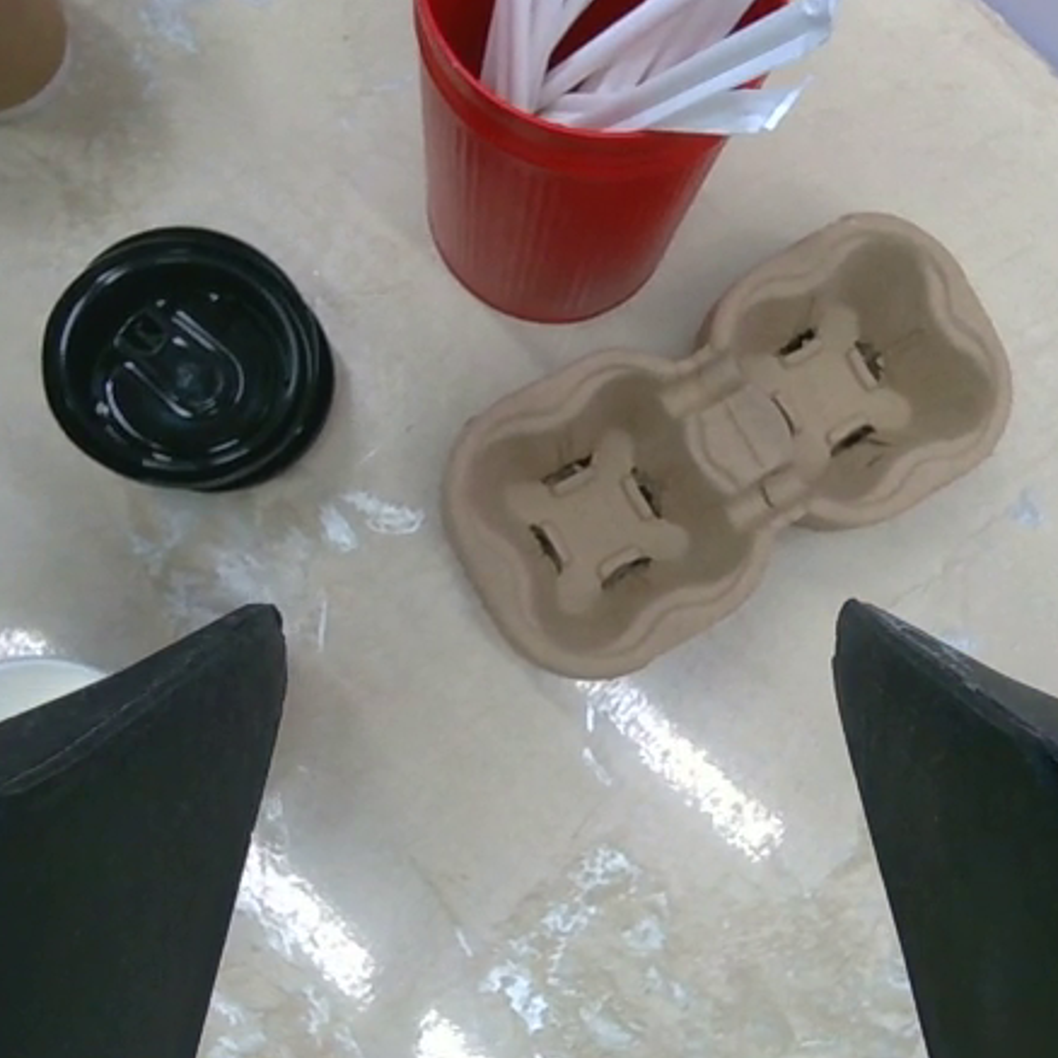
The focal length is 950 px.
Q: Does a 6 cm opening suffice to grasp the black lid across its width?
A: No
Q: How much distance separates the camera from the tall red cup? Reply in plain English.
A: Roughly 30.6 cm from the viewpoint.
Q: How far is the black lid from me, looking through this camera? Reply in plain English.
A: Its depth is about 34.5 cm.
